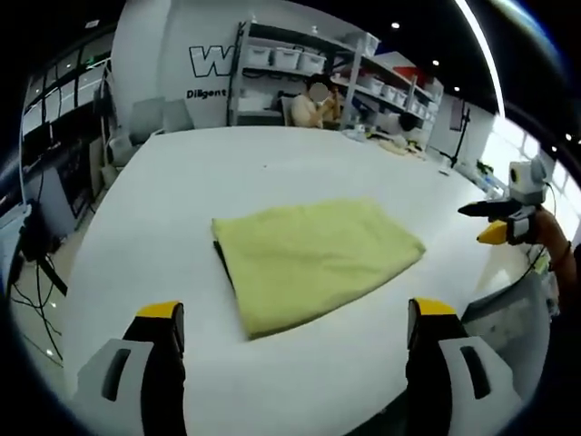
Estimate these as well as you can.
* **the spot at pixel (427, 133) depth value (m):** 3.66
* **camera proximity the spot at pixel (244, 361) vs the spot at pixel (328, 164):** spot at pixel (244, 361)
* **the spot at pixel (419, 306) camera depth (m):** 0.08
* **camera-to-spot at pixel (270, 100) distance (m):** 2.16
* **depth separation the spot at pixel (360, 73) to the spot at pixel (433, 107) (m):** 0.65
